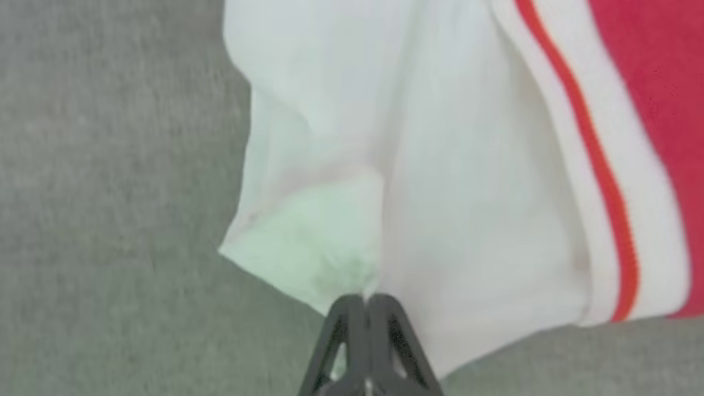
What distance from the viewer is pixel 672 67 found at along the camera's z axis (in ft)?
0.370

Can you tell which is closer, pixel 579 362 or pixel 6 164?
pixel 579 362

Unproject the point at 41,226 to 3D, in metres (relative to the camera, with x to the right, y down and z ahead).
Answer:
(-0.086, 0.008, 0.144)

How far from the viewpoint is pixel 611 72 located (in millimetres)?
112

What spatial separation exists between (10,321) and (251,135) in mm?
90

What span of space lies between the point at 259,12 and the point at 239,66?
13 mm

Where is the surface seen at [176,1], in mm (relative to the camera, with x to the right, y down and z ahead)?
(-46, -51, 140)

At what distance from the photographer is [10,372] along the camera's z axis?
14.5 centimetres

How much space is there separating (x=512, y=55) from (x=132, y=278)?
11.1 cm

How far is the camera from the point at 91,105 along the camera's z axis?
143 mm

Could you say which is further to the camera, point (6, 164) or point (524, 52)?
point (6, 164)

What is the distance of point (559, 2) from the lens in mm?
116

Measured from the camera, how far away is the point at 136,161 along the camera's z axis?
0.139 metres

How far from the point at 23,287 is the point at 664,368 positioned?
16.8 centimetres

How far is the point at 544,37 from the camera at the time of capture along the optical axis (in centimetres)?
11.8

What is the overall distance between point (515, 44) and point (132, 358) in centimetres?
12.5

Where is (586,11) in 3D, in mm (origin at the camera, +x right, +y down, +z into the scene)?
(52, -41, 114)

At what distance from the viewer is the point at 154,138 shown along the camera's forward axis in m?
0.139

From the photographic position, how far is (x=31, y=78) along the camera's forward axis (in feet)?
0.484

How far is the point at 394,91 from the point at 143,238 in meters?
0.076
